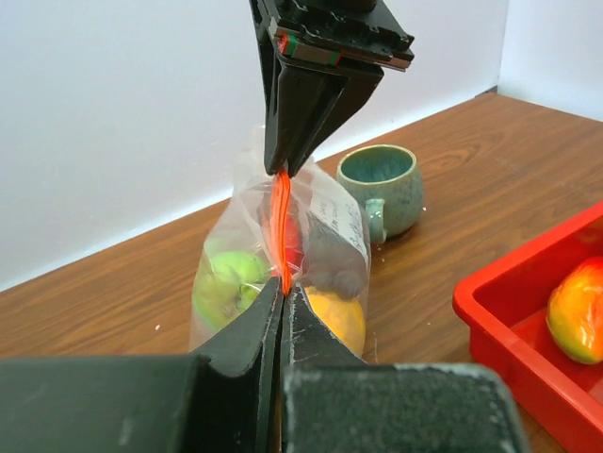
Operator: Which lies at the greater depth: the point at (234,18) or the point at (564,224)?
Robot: Probably the point at (234,18).
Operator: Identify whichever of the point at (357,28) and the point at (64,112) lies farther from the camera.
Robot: The point at (64,112) is the more distant one.
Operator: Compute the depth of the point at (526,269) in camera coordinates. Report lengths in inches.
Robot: Close to 11.4 inches.
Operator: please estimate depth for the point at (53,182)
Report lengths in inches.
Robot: Approximately 19.5 inches.
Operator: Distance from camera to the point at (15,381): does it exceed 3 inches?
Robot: No.
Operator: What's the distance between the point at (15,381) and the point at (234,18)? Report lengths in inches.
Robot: They're about 21.9 inches apart.
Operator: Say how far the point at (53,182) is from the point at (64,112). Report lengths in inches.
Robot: My estimate is 3.9 inches.
